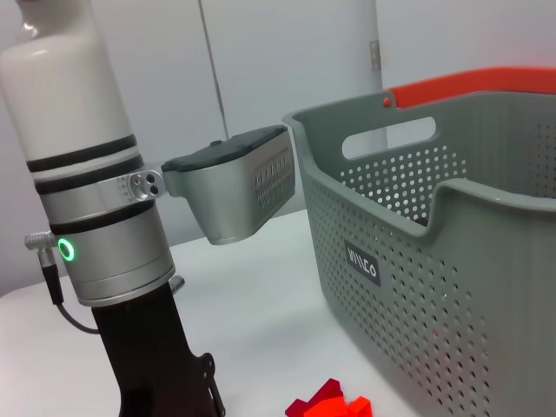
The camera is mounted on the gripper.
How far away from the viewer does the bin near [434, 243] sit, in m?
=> around 0.284 m
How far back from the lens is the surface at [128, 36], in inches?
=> around 27.6 in
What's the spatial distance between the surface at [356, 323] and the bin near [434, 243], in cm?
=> around 17.6 cm
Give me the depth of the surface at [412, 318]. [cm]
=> around 33.7 cm
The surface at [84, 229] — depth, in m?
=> around 0.286 m
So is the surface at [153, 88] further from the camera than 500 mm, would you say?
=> yes
